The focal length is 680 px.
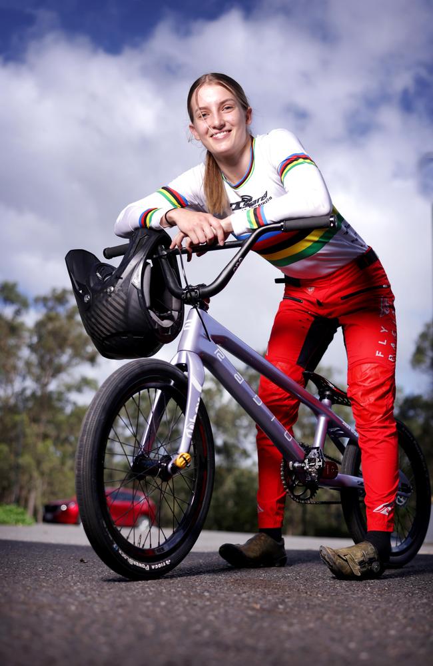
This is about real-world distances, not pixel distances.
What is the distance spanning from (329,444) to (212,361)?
149 cm

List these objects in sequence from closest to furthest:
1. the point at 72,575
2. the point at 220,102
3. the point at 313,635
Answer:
1. the point at 313,635
2. the point at 72,575
3. the point at 220,102

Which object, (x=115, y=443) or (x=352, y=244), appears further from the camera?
(x=352, y=244)

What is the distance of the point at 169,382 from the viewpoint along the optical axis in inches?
91.7

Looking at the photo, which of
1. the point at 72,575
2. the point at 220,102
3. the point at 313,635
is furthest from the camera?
the point at 220,102

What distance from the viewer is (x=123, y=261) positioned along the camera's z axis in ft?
7.65

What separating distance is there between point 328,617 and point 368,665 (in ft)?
1.40

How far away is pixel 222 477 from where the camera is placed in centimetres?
3225

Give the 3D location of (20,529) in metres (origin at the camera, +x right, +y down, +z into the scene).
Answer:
(-3.12, 3.14, 10.88)

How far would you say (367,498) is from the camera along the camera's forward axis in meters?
2.73

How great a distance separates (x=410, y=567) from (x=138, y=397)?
1.85 meters

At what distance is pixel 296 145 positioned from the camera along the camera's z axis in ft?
8.92

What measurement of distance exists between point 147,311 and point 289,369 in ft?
3.56

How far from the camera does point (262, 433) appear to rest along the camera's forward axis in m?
3.07

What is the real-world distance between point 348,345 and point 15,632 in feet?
6.74

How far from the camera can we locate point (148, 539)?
245cm

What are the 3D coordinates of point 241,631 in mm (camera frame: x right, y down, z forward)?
(51, 608, 1395)

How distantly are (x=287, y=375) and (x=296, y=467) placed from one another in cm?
46

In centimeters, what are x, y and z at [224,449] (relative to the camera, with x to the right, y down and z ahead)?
(37, 566, 3325)

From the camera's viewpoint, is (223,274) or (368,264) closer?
(223,274)

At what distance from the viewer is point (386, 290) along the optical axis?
9.93 feet

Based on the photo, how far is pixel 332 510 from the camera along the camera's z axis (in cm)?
3225

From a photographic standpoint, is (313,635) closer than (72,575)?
Yes
